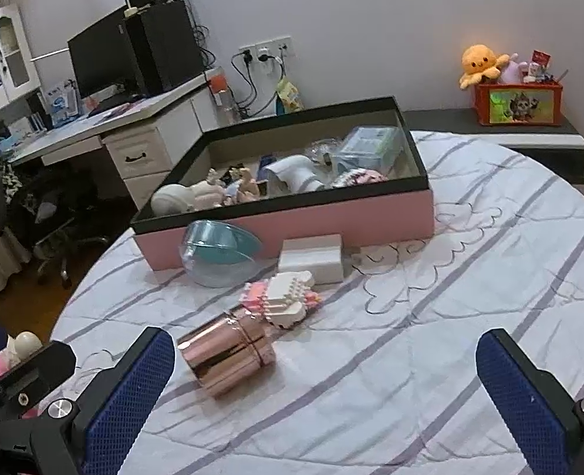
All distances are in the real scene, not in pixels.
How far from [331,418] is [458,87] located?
1436 mm

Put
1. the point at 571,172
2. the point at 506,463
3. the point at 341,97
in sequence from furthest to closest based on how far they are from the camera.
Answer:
the point at 341,97, the point at 571,172, the point at 506,463

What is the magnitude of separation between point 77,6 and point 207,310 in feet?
7.146

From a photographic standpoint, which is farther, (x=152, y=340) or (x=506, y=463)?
(x=506, y=463)

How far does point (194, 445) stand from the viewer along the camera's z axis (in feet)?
0.630

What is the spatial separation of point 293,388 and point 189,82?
1411 mm

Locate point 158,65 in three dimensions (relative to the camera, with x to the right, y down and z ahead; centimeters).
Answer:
(-54.1, -67.1, 124.9)

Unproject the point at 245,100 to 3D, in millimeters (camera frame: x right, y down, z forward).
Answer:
(-225, -629, 1586)

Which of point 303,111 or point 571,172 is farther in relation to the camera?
point 571,172

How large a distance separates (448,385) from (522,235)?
6.00 inches

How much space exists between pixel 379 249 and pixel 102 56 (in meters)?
1.802

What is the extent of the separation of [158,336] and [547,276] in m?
0.254

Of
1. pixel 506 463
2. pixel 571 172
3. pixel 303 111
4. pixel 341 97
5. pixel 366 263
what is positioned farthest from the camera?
pixel 341 97

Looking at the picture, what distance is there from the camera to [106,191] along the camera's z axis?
229.1 cm

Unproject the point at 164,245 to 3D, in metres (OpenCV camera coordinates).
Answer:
(-0.124, 0.008, 0.337)

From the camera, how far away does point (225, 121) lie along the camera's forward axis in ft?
5.076

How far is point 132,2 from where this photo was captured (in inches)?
44.55

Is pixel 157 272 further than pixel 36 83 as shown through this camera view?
No

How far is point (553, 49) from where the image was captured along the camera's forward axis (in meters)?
1.005

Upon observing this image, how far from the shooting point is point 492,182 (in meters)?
0.326

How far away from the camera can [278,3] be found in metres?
1.270

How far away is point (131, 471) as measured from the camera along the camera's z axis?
181 millimetres

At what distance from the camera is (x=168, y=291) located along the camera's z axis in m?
0.322
